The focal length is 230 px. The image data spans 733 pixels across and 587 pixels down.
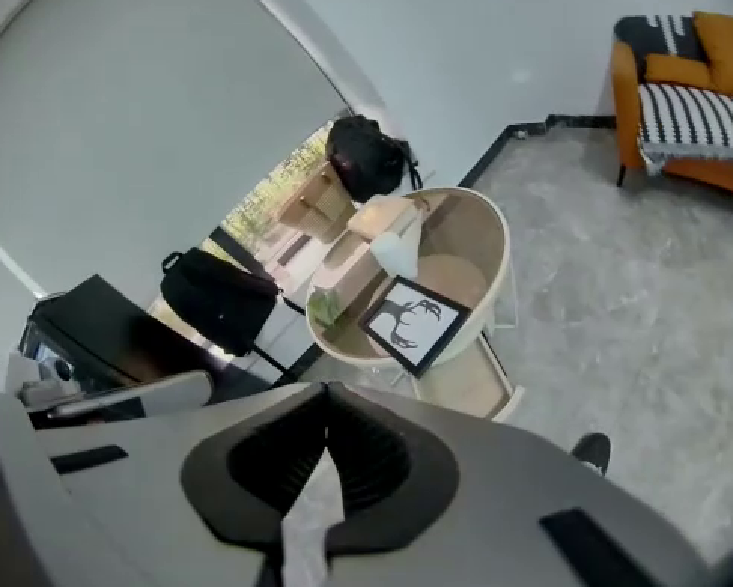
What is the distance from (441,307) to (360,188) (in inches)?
30.50

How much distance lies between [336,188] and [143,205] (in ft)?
3.01

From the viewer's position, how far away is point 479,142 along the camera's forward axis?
4.472 ft

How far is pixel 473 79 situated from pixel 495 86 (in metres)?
0.33

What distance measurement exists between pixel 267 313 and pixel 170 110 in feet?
3.44

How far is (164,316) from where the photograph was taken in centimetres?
91.7

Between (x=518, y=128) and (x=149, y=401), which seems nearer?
(x=149, y=401)

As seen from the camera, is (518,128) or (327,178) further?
(518,128)

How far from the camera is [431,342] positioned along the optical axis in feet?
1.40

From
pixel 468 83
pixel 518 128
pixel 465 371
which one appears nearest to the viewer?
pixel 465 371

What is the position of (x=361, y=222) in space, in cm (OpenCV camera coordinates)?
(-1.2, -25.8, 80.0)

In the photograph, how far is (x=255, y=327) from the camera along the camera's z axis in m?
0.92

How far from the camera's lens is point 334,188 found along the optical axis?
3.262 ft

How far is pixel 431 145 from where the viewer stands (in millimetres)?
1125

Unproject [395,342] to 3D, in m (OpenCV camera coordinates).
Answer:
(0.060, 0.101, 0.472)

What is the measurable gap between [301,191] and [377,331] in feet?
2.42

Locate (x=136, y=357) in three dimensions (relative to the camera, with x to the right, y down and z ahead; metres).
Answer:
(-0.684, 0.221, 0.475)

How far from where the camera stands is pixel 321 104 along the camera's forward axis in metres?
0.93

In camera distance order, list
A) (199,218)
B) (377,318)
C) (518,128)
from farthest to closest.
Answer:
(518,128)
(199,218)
(377,318)

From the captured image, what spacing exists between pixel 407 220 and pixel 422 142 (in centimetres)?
73.7

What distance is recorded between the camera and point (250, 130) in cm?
80.8

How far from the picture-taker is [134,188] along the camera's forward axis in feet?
2.02
